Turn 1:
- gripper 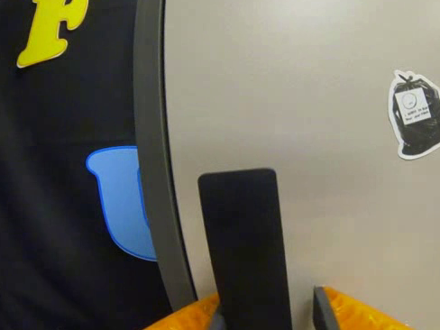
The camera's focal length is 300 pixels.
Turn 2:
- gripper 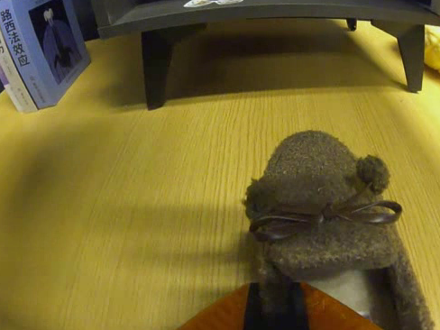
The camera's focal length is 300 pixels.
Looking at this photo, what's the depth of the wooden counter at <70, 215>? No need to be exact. 23 cm
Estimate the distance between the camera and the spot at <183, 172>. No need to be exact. 25 cm
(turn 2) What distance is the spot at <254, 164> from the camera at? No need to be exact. 25 cm
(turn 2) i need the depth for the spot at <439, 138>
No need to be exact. 24 cm
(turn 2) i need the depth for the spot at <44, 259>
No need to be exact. 21 cm
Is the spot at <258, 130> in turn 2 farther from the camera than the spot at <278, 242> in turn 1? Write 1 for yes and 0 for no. 1
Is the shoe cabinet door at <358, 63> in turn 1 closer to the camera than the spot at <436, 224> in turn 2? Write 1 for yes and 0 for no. 1
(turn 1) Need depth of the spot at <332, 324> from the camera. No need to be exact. 9 cm
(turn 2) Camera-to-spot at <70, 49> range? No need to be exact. 41 cm
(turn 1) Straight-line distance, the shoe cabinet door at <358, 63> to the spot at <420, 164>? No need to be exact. 7 cm
